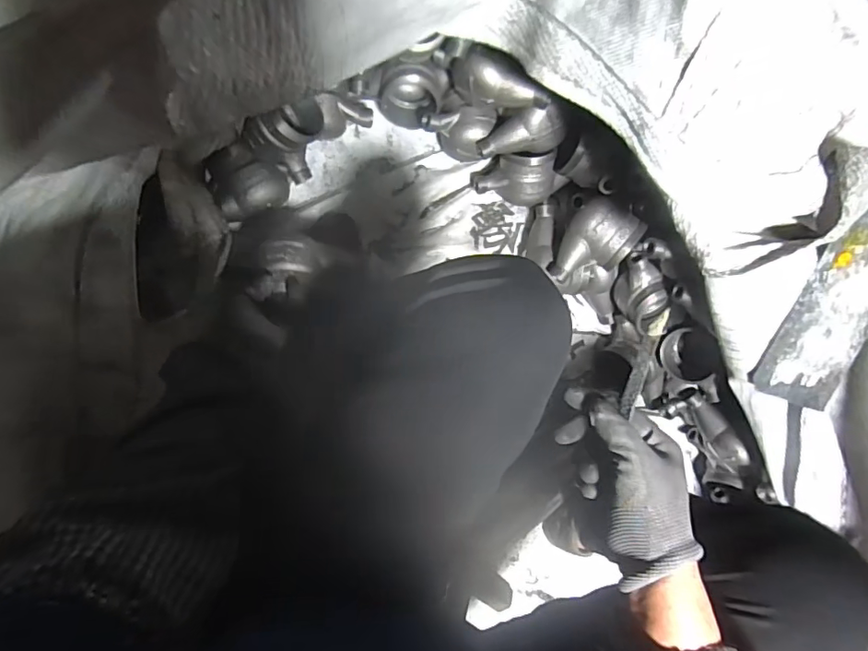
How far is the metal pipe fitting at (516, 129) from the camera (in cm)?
68.0
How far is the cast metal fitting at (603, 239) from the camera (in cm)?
67.7
